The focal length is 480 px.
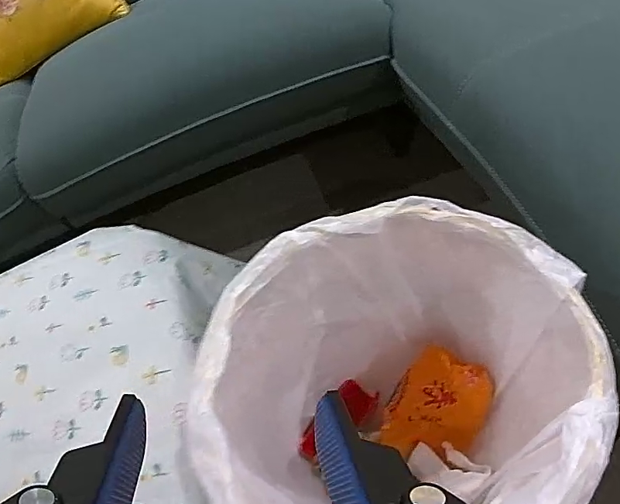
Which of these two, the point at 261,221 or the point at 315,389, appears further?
the point at 261,221

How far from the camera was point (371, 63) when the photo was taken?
2.567 feet

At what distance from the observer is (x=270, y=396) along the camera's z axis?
1.186ft

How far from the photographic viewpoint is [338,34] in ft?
2.476

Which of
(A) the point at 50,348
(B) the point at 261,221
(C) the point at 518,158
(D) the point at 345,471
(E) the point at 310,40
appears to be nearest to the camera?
(D) the point at 345,471

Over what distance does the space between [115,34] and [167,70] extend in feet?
0.753

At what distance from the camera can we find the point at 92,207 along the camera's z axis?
81.2 cm

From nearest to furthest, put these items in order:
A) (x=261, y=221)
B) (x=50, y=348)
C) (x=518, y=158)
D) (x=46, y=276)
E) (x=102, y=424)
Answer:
1. (x=102, y=424)
2. (x=50, y=348)
3. (x=46, y=276)
4. (x=518, y=158)
5. (x=261, y=221)

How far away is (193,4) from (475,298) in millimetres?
796

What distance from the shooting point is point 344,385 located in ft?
1.445

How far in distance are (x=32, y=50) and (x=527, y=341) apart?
1088 millimetres

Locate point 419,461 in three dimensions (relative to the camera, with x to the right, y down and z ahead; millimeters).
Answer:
(107, 188, 406)

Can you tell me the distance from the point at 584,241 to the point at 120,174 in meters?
0.698

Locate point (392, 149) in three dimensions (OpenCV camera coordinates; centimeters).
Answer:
(19.7, -23.9, 109.6)

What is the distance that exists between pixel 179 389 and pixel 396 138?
903mm

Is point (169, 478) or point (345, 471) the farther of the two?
point (169, 478)

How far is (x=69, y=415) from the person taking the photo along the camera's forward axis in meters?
0.304

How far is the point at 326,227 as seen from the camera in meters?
0.338

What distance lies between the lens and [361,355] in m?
0.432

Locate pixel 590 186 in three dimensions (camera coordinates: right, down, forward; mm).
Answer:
(303, -73, 448)

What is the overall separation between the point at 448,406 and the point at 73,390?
31.3cm

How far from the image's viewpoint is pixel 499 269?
12.95 inches

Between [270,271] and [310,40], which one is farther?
[310,40]
